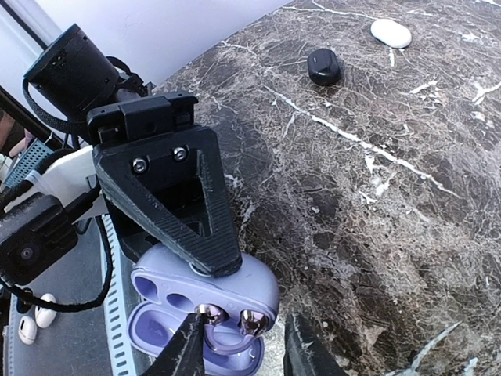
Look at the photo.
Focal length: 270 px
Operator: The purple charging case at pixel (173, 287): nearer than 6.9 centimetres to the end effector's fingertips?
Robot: yes
